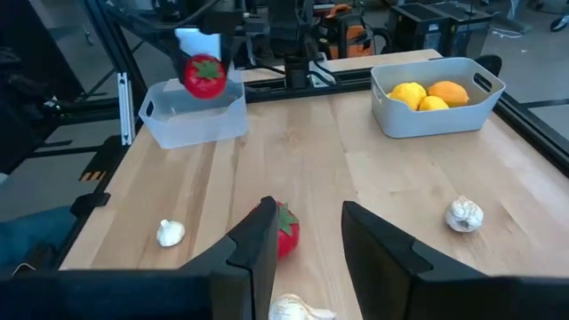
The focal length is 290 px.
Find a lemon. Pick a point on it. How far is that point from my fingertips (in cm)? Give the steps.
Where the fingertips would meet: at (314, 211), depth ≈ 10.9 cm
Lemon: at (431, 103), depth ≈ 51.0 cm
Ahead = object depth - fingertip depth = 51.0 - 10.9 = 40.1 cm
Right of the fingertips ≈ 24.8 cm
Down from the fingertips ≈ -12.3 cm
Total distance = sqrt(ahead^2 + right^2 + down^2) = sqrt(40.1^2 + 24.8^2 + (-12.3)^2) = 48.7 cm
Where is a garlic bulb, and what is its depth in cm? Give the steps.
Position in the image: (465, 214)
Edge pixels: (456, 230), (473, 201)
Span in pixels = sqrt((473 - 456)^2 + (230 - 201)^2) = 34 px
True span ≈ 4.1 cm
Distance = focal length * true span / span in pixels = 290 * 4.1 / 34 = 35.0 cm
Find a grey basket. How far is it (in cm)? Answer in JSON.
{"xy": [404, 123], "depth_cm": 48.8}
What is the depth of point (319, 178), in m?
0.46
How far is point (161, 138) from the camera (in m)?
0.54
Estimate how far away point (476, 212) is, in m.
0.34
